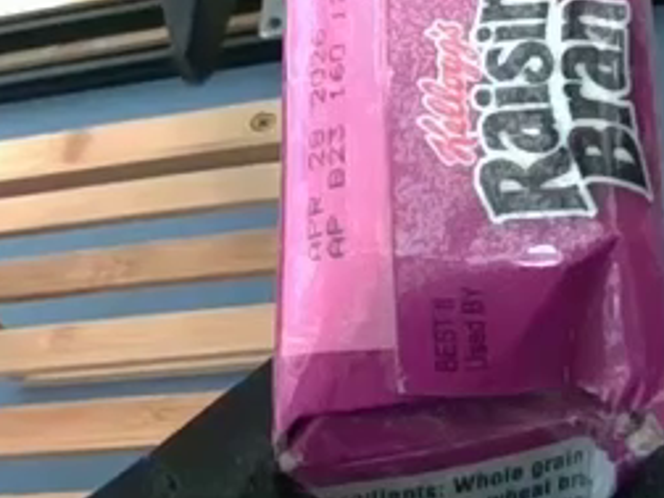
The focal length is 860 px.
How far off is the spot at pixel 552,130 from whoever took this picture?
The spot at pixel 552,130 sits about 3.3 inches away.
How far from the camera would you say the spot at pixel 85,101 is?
It's roughly 22.9 inches from the lens.
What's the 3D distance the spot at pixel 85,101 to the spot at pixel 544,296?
About 21.6 inches apart.
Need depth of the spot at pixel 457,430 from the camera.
Maybe 3.1 inches.
